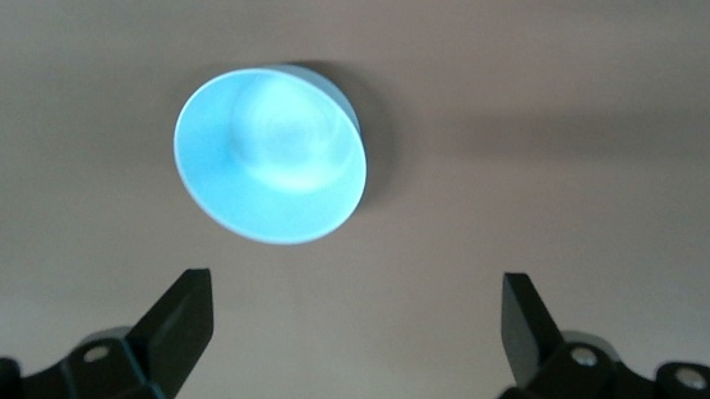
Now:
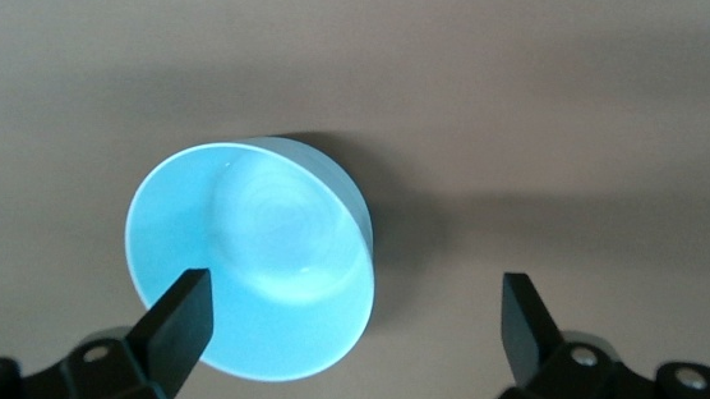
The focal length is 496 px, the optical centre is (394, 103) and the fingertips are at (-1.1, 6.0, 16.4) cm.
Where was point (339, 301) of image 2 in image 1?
[334, 189]
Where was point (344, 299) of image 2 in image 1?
[338, 188]
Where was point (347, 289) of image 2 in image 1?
[341, 180]
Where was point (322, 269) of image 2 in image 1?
[320, 164]
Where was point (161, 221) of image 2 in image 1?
[196, 130]
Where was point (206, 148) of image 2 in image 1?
[232, 76]
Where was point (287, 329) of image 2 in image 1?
[292, 208]
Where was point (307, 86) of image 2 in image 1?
[310, 23]
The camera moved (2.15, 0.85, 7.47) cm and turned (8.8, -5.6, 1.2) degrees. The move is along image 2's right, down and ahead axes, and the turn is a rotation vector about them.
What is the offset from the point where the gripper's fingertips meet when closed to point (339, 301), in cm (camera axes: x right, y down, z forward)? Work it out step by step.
In image 1: (334, 189)
Lens distortion: small
With the camera's turn undone = (334, 189) rotated by (-8.8, 5.6, -1.2) degrees = (384, 270)
Parallax in x = 384 - 339 = 45 px
Pixels from centre = 384 - 394 = -10 px
Depth = (focal length * move right - pixels from centre * move ahead) / parallax = (496 * 2.15 - (-10) * 7.47) / 45 = (1066.4 - (-74.7)) / 45 = 1141.1 / 45 = 25.4 cm
Right of the camera = (x - centre x) * depth / focal length = (339 - 394) * 25.4 / 496 = -2.8 cm
Down from the camera = (y - centre y) * depth / focal length = (301 - 103) * 25.4 / 496 = 10.1 cm
From the fingertips = (right, down, depth) - fingertips = (-2.8, 10.1, 25.4) - (-1.1, 6.0, 16.4) = (-1.7, 4.1, 9.0) cm
Between the fingers? no
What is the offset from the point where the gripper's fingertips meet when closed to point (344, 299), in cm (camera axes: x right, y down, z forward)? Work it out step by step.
In image 1: (338, 188)
Lens distortion: small
With the camera's turn undone = (338, 188) rotated by (-8.8, 5.6, -1.2) degrees = (388, 269)
Parallax in x = 388 - 344 = 44 px
Pixels from centre = 388 - 394 = -6 px
Depth = (focal length * move right - pixels from centre * move ahead) / parallax = (496 * 2.15 - (-6) * 7.47) / 44 = (1066.4 - (-44.82)) / 44 = 1111.22 / 44 = 25.3 cm
Right of the camera = (x - centre x) * depth / focal length = (344 - 394) * 25.3 / 496 = -2.6 cm
Down from the camera = (y - centre y) * depth / focal length = (299 - 103) * 25.3 / 496 = 10.0 cm
From the fingertips = (right, down, depth) - fingertips = (-2.6, 10.0, 25.3) - (-1.1, 6.0, 16.4) = (-1.5, 4.0, 8.9) cm
Between the fingers? no
